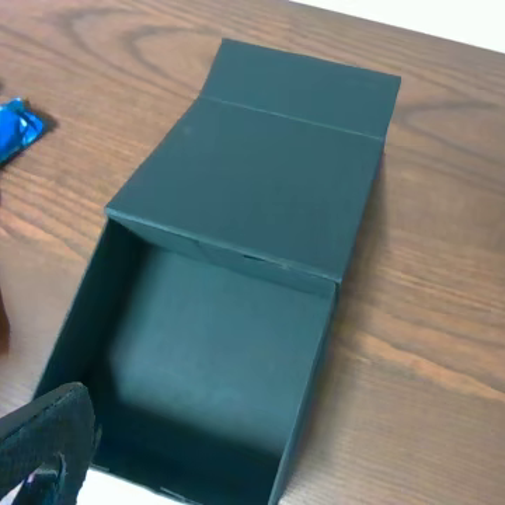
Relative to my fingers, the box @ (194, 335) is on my left.
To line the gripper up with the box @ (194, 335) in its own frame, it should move 106 millimetres to the left and 175 millimetres down.
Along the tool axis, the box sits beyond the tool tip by 276 millimetres.
